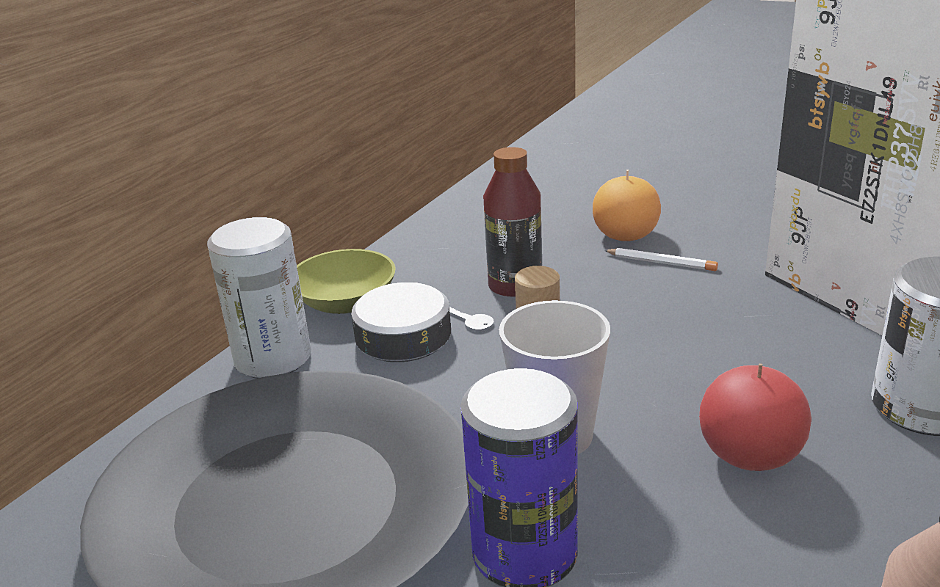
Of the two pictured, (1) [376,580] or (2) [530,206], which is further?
(2) [530,206]

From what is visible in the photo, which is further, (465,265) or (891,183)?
(465,265)

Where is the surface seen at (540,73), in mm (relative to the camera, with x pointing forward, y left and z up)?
(1984, -152, 479)

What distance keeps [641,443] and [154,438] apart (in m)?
0.356

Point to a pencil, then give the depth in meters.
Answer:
(664, 259), 0.895 meters

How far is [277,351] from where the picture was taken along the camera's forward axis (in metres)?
0.750

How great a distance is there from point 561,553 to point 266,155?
88.5cm

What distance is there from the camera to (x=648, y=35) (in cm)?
414.9

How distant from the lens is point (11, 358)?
99.2 centimetres

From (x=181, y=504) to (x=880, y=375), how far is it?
50.7cm

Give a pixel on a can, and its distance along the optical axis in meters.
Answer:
(402, 322), 0.764 meters

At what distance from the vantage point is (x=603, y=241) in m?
0.950

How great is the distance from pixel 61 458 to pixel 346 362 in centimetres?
49.9

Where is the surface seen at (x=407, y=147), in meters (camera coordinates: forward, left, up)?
(1.589, 0.108, 0.255)

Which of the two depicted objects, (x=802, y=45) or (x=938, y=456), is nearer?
(x=938, y=456)

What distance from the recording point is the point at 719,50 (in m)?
1.552

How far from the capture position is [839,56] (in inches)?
28.40

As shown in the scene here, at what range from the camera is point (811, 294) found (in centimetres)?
82.2

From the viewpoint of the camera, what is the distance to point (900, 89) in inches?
26.88
